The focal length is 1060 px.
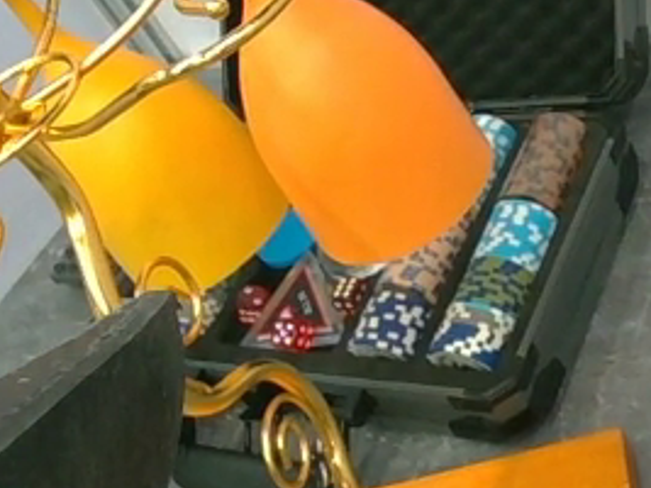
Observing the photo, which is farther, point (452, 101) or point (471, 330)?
point (471, 330)

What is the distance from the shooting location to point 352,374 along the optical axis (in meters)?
0.573

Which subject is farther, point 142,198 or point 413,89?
point 142,198

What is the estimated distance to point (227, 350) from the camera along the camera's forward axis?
2.107 ft

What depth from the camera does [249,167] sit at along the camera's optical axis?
1.517ft

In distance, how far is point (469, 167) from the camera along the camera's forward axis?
1.355 ft

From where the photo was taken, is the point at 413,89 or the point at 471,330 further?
the point at 471,330

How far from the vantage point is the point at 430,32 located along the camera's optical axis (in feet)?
2.344

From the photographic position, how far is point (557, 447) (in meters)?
0.514

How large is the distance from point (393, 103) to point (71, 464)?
29.3 cm

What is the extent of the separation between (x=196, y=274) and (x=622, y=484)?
21.7 centimetres

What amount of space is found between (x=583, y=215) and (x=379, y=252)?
19.9cm

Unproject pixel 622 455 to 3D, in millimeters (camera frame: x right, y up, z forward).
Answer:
(142, -100, 493)

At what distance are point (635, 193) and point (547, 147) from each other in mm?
71

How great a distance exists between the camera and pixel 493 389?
519 mm

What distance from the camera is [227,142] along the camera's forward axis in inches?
18.01

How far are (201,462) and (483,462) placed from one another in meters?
0.180

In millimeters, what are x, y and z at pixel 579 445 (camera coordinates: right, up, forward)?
(125, -98, 509)

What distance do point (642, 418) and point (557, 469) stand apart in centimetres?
5.6

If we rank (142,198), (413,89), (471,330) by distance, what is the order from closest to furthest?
(413,89) → (142,198) → (471,330)

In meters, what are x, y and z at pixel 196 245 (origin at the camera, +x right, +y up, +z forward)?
(-0.053, 0.000, 0.458)

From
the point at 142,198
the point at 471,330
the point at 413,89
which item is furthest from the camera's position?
the point at 471,330

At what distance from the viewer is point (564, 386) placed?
56.1 centimetres
